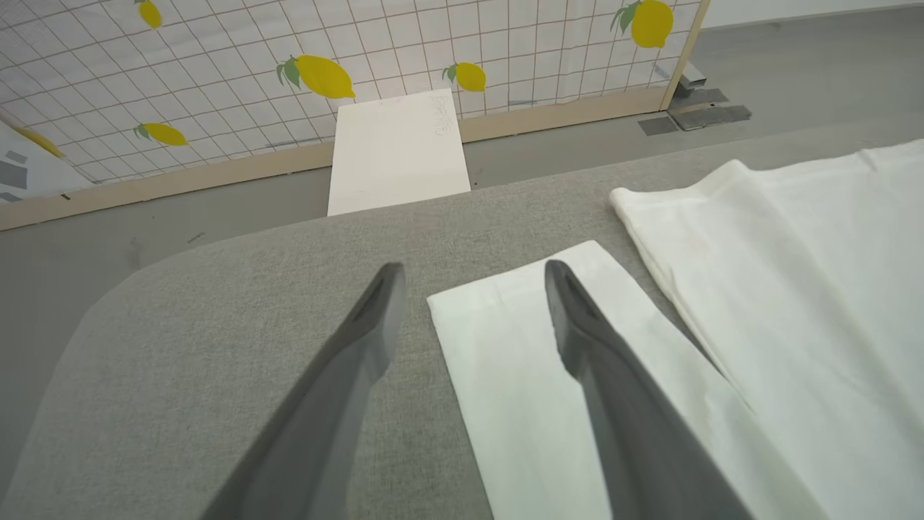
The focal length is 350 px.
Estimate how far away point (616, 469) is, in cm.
6.0
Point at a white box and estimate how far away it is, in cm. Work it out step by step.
Position in the image: (397, 152)
Opposite edges: (332, 161), (461, 139)
Apparent span = √((461 − 332)² + (161 − 139)²) = 131 px
Actual span ≈ 21.9 cm
Distance from the camera = focal length × actual span / apparent span = 350 × 21.9 / 131 = 58.5 cm
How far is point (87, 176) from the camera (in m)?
0.696
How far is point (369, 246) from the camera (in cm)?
22.6
